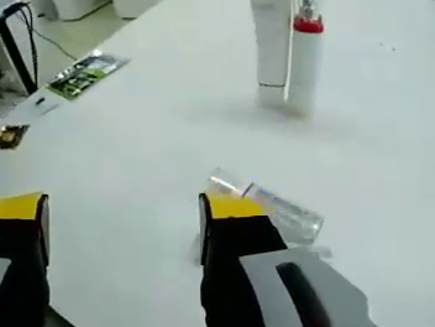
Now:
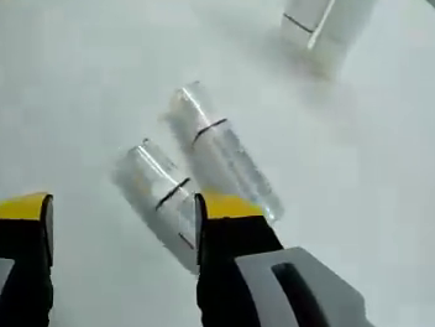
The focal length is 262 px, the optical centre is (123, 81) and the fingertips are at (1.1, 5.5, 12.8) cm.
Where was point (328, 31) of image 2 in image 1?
[295, 80]
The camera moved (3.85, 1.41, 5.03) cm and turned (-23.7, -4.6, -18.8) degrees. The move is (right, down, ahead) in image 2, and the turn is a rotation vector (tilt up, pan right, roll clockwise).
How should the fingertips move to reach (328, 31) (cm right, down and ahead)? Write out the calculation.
Same point in image 1: (295, 80)
Lens distortion: too large to triangulate
Depth by eye: about 19.5 cm
Right of the camera: about 20.0 cm
Down from the camera: about -4.9 cm
Offset = (right, down, depth) - fingertips = (20.0, -4.9, 19.5) - (1.1, 5.5, 12.8) = (18.9, -10.4, 6.7) cm
Is that point where the fingertips would close? no
